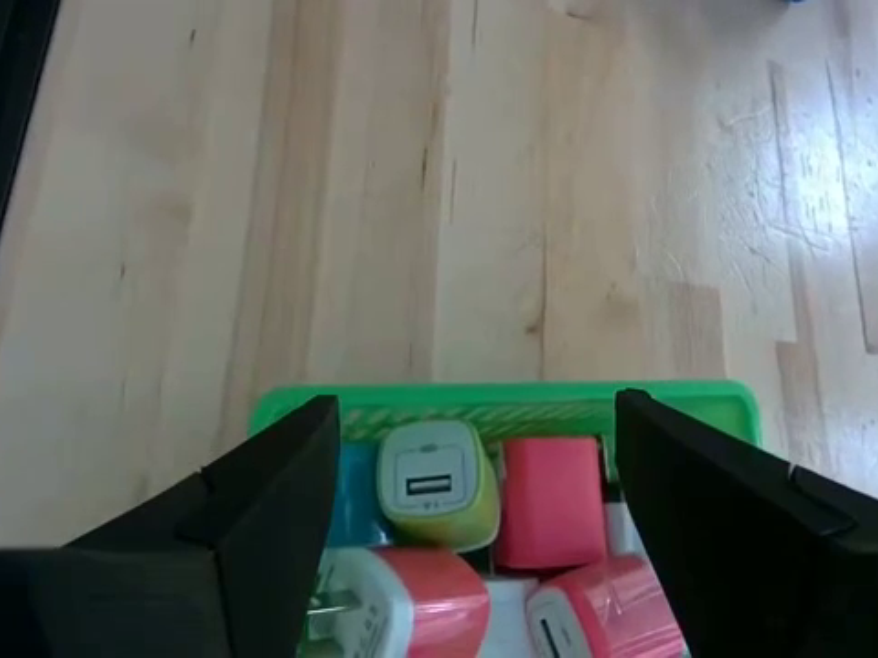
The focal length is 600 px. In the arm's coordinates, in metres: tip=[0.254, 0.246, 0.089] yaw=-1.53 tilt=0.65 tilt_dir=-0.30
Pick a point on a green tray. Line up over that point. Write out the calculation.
Green tray: at (491, 395)
Spot straight below the gripper: (422, 441)
Error right in the image ≈ 0.018 m
Error up in the image ≈ 0.013 m
Image right, in the arm's axes = (cos(yaw), sin(yaw)) = (cos(-1.53), sin(-1.53)) = (0.041, -0.999)
Image up, in the arm's axes = (-sin(yaw), cos(yaw)) = (0.999, 0.041)
Move = error right × image right + error up × image up = 0.018 × (0.041, -0.999) + 0.013 × (0.999, 0.041) = (0.014, -0.017) m
New position = tip + move = (0.254, 0.246) + (0.014, -0.017) = (0.268, 0.229) m
Distance to move = √(0.014² + (-0.017)²) = 0.022 m
Lined up already (within 0.02 m)? 0.022 ≥ 0.02, so no
